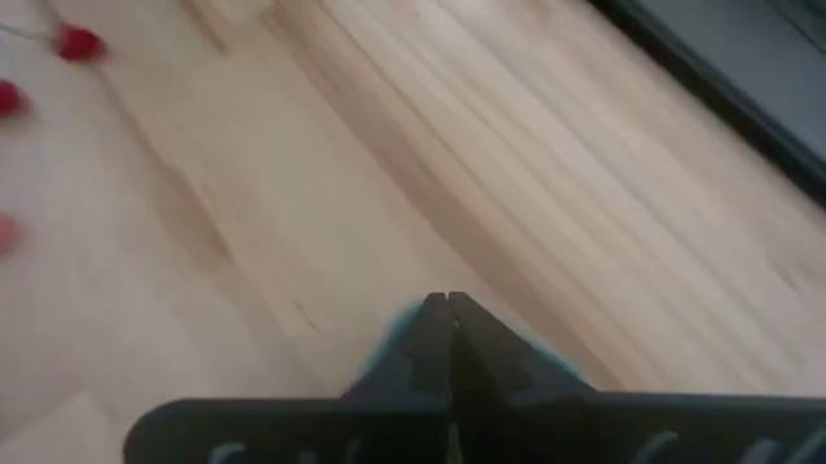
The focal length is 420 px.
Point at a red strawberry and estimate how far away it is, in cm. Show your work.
Location: (79, 44)
Endpoints: (75, 61), (85, 29)
Size in the image = √((85 - 75)² + (61 - 29)²) = 34 px
Real size ≈ 2.2 cm
Depth = focal length × real size / size in the image = 420 × 2.2 / 34 = 27.2 cm
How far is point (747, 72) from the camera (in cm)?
37.3
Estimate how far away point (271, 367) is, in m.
0.227
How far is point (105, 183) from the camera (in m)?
0.251
